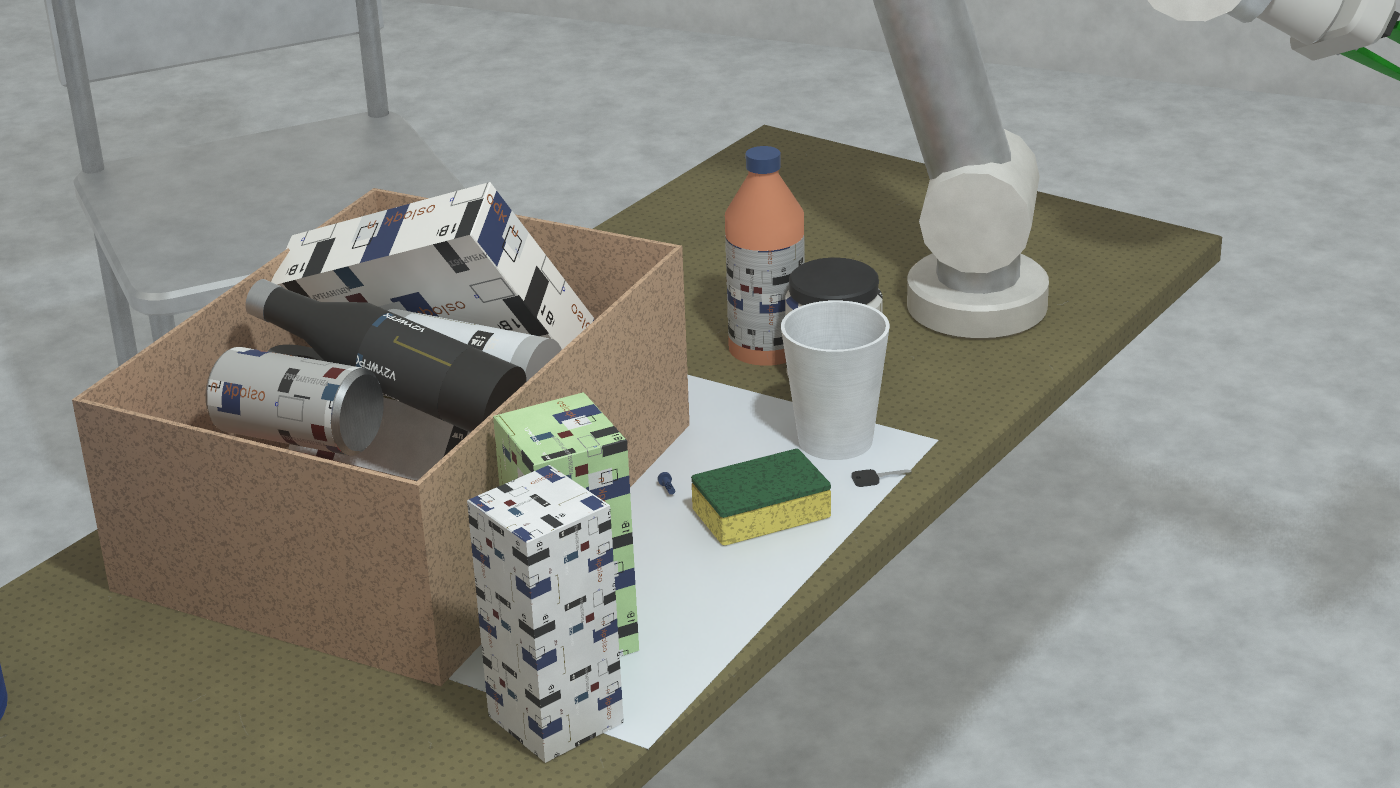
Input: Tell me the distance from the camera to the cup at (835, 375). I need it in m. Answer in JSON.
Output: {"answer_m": 1.8}
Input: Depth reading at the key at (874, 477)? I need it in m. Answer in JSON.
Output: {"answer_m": 1.8}
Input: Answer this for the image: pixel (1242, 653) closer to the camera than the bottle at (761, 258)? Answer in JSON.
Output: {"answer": false}
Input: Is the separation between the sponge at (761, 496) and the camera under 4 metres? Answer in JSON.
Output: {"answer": true}
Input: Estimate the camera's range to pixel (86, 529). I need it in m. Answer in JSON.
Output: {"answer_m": 3.0}
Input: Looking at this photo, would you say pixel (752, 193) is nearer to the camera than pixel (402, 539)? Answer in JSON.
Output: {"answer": false}
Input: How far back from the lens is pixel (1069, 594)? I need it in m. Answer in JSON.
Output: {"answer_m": 2.8}
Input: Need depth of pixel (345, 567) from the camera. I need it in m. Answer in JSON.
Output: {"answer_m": 1.6}
